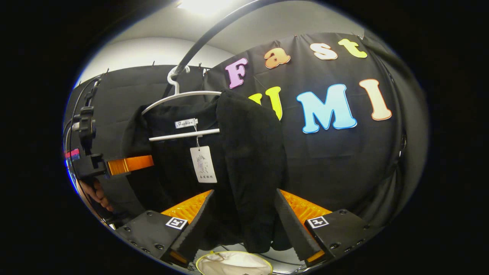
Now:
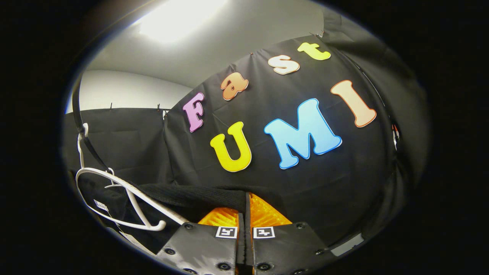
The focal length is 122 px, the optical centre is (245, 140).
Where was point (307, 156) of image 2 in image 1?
[326, 127]
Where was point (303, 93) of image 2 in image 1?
[335, 78]
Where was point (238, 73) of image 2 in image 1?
[282, 49]
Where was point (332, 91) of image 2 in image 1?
[360, 83]
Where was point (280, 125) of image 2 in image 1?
[310, 97]
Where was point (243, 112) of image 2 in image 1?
[281, 80]
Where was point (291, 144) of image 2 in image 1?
[316, 114]
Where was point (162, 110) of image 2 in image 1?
[203, 68]
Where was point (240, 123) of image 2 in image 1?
[278, 88]
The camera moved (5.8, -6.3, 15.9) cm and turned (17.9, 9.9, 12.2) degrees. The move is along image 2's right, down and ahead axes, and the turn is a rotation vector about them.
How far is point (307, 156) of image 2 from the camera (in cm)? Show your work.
Match in image 1: (326, 127)
Lens distortion: too large to triangulate
Estimated depth ≈ 55.9 cm
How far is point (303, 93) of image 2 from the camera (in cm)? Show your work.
Match in image 1: (335, 78)
Lens distortion: too large to triangulate
Estimated depth ≈ 58.9 cm
